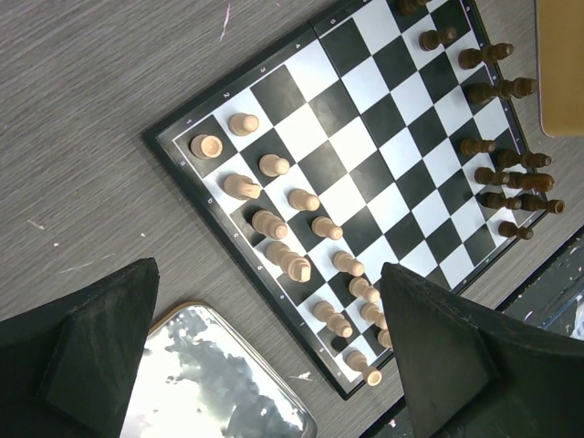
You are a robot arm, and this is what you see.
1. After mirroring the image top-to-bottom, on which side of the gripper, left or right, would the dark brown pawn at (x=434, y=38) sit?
right
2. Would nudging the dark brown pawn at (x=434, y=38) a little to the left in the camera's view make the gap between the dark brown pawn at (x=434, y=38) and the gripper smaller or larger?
smaller
